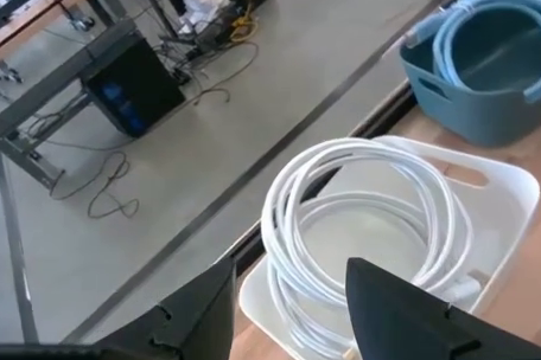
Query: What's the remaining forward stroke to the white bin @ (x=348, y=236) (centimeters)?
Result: 18.9
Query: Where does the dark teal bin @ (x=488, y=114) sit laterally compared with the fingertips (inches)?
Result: 7.7 to the right
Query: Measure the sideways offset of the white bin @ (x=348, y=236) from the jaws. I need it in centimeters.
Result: 6.7 to the right
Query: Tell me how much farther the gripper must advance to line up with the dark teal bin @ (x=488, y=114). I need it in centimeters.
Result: 24.7
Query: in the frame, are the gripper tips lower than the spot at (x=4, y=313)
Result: no
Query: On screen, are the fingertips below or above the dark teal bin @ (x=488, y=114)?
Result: below
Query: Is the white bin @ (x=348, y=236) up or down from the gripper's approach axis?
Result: down
